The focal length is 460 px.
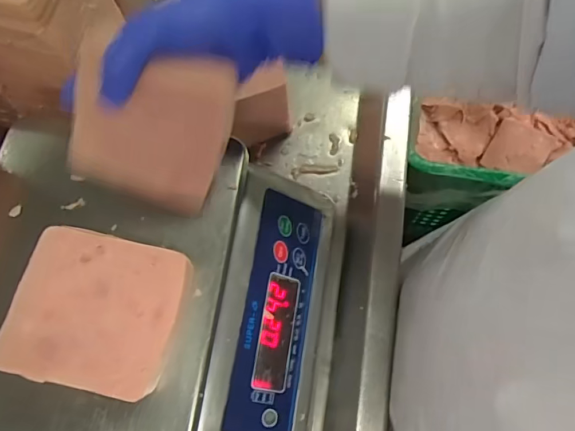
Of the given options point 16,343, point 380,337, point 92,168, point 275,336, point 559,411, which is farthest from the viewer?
point 380,337

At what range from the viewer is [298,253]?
0.38m

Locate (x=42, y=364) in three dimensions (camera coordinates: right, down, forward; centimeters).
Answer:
(-13.8, 8.4, 25.6)

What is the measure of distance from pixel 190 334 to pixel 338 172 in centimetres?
24.8

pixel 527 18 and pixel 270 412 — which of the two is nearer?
pixel 527 18

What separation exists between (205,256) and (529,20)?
9.70 inches

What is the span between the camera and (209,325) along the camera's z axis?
0.990ft

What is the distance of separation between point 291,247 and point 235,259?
0.05 metres

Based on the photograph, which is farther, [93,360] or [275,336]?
[275,336]

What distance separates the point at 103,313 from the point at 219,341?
9.1cm

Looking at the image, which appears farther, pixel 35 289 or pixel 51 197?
pixel 51 197

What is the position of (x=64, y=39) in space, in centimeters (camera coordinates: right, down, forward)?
(-16.5, -13.0, 33.8)

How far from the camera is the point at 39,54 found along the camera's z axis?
13.76 inches

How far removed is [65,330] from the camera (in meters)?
0.27

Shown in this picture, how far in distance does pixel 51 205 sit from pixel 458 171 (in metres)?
0.44

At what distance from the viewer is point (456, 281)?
30.8cm

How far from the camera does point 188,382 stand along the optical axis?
0.29 meters

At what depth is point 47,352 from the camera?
10.24 inches

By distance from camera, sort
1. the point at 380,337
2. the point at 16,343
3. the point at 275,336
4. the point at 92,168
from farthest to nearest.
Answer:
the point at 380,337
the point at 275,336
the point at 92,168
the point at 16,343

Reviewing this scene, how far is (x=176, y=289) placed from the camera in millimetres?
280

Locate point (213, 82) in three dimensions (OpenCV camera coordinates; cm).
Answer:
(-4.5, -8.0, 27.5)

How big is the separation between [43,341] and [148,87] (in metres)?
0.16

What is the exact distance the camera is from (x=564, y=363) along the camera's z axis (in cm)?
18.2
